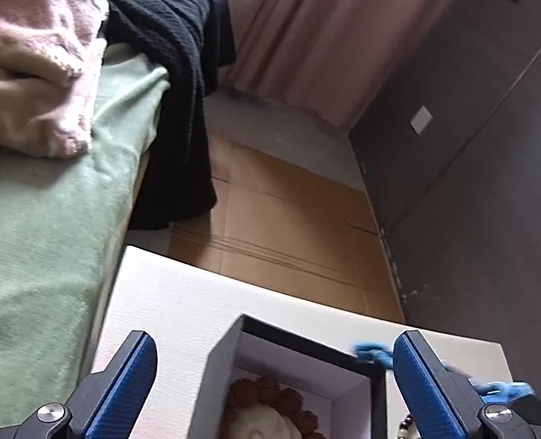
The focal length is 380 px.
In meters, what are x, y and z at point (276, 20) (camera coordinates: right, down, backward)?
(0.022, -0.728, -1.260)

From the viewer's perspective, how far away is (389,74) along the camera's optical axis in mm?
1478

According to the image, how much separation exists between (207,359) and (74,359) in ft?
0.283

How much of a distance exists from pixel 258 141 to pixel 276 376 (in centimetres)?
117.7

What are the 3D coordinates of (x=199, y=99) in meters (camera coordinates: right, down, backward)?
(-0.133, -0.224, -0.680)

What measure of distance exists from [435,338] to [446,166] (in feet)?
2.774

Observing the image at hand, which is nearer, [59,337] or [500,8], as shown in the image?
[59,337]

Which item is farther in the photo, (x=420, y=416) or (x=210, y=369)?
(x=210, y=369)

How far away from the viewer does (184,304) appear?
0.254 m

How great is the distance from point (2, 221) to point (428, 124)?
1.259 meters

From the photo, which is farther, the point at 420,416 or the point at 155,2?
the point at 155,2

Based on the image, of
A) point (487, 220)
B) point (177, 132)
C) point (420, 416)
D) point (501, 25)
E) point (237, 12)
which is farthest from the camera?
point (237, 12)

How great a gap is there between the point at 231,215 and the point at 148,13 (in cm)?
60.6

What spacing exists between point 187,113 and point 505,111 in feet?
2.749

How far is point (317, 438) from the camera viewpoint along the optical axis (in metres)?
0.209

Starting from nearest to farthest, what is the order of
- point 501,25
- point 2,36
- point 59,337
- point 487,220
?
point 59,337
point 2,36
point 487,220
point 501,25

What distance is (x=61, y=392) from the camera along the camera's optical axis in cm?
18.3

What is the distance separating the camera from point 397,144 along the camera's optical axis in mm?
1333

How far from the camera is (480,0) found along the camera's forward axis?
1058 mm

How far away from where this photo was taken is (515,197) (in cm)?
78.9

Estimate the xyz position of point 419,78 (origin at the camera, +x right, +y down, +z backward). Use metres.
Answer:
(0.564, -0.541, -1.309)

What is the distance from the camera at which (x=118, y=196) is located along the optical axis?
32.0 centimetres

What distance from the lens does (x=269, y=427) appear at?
20.4 cm
